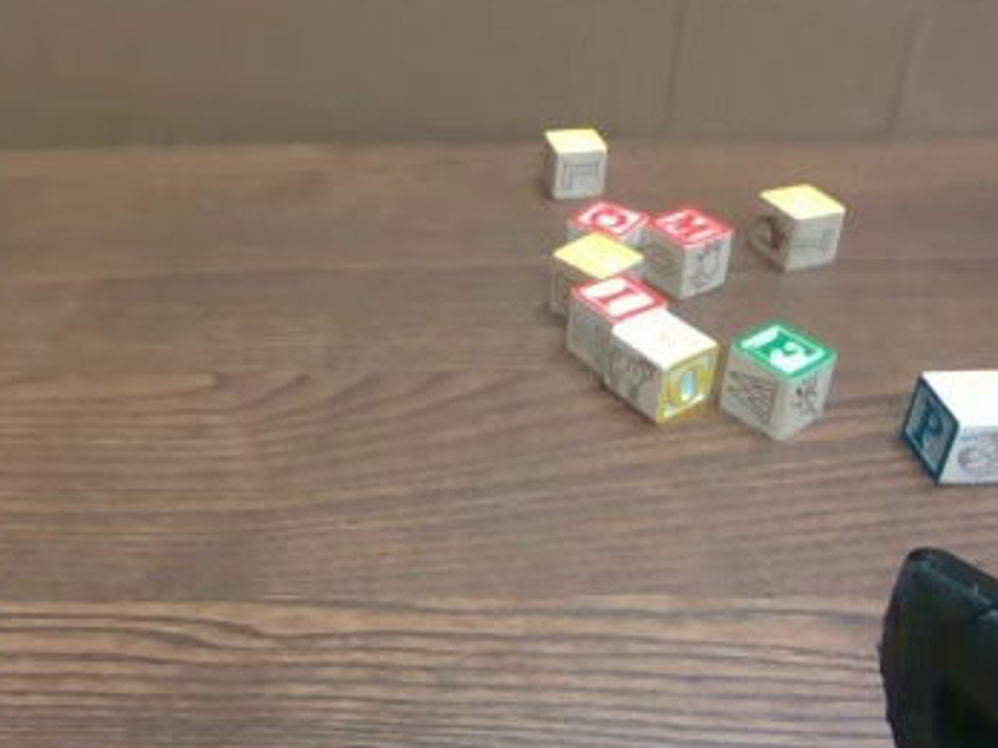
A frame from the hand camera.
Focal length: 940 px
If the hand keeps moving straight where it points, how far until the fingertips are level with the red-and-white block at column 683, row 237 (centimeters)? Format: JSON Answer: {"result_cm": 32.6}
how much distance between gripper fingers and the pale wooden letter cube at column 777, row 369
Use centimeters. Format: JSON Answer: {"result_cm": 29.4}
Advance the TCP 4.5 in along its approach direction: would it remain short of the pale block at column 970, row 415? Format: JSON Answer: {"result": true}
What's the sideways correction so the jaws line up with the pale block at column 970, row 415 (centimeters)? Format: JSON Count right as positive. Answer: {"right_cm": 20.4}
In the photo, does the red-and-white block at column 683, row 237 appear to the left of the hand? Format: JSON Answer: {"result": false}
